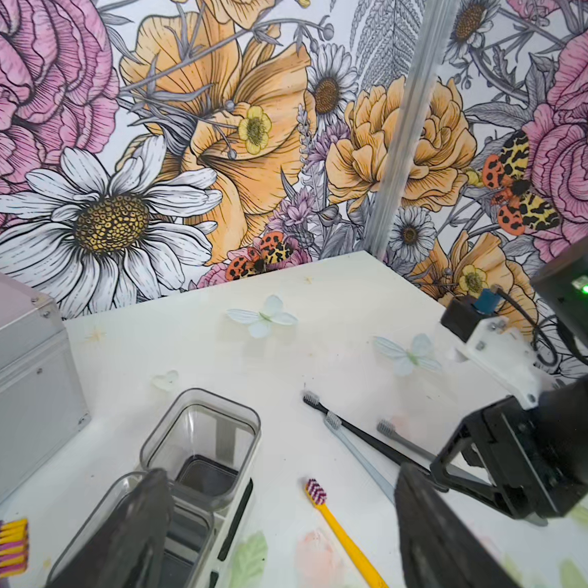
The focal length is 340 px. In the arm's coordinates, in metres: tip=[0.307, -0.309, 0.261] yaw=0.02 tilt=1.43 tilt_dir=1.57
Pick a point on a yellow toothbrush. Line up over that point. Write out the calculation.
Yellow toothbrush: at (314, 491)
Where the gripper would land: below the image
Error right in the image ≈ 0.058 m
Error up in the image ≈ 0.126 m
Image right, in the arm's axes = (cos(yaw), sin(yaw)) = (cos(0.02), sin(0.02)) = (1.000, 0.020)
Image up, in the arm's axes = (-sin(yaw), cos(yaw)) = (-0.020, 1.000)
Move = error right * image right + error up * image up = 0.058 * (1.000, 0.020) + 0.126 * (-0.020, 1.000) = (0.055, 0.127) m
New position = tip + move = (0.307, -0.309) + (0.055, 0.127) = (0.362, -0.182) m
Distance to move = sqrt(0.055^2 + 0.127^2) = 0.138 m
Lined up to begin with (within 0.02 m)? 0.138 >= 0.02, so no
